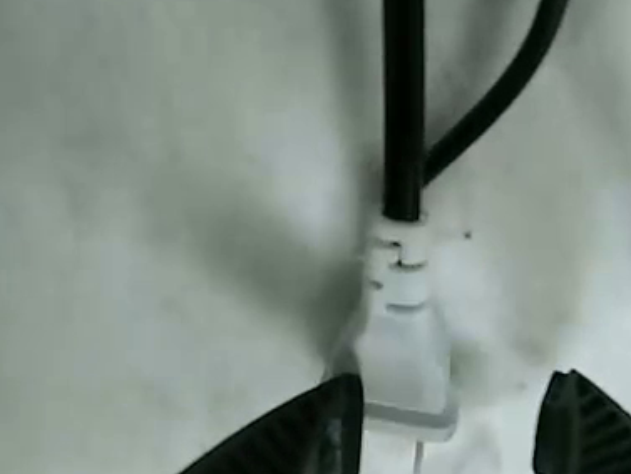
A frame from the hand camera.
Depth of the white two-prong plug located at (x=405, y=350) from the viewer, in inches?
about 4.6 in
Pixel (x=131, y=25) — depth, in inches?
about 4.0 in
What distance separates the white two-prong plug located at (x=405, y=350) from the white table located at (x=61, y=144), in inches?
about 2.3 in
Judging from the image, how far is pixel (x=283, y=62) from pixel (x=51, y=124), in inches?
about 1.4 in
